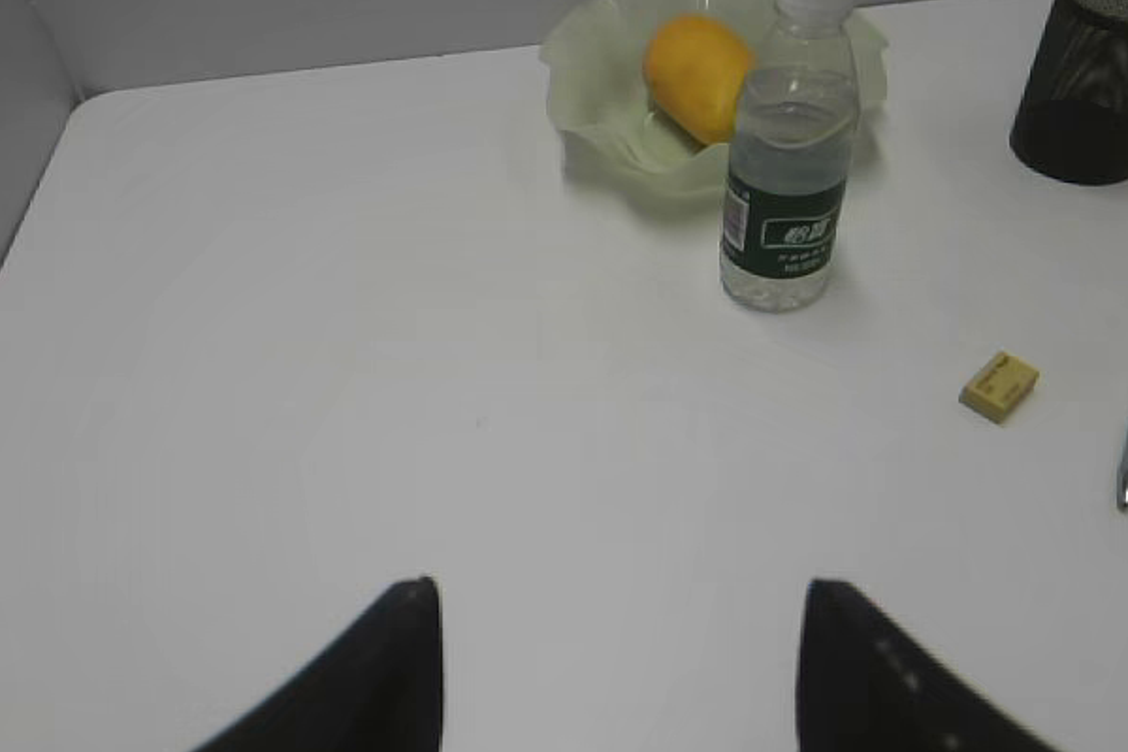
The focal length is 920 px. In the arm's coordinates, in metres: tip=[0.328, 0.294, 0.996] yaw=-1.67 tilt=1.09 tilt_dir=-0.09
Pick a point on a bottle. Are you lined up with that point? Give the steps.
Bottle: pixel (789, 168)
Where the gripper would land if it went straight down: below the image
Gap right in the image ≈ 0.081 m
Gap up in the image ≈ 0.311 m
Image right, in the arm's axes = (cos(yaw), sin(yaw)) = (cos(-1.67), sin(-1.67)) = (-0.099, -0.995)
Image up, in the arm's axes = (-sin(yaw), cos(yaw)) = (0.995, -0.099)
Move = gap right × image right + gap up × image up = 0.081 × (-0.099, -0.995) + 0.311 × (0.995, -0.099) = (0.301, -0.111) m
New position = tip + move = (0.328, 0.294) + (0.301, -0.111) = (0.629, 0.183) m
Length of the move = √(0.301² + (-0.111)²) = 0.321 m
Lined up (within 0.02 m)? 0.321 ≥ 0.02, so no
